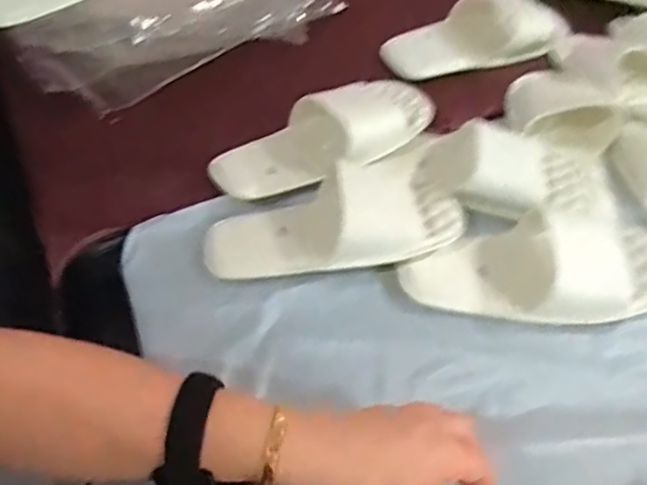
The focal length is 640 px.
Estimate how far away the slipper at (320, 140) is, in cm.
64.9
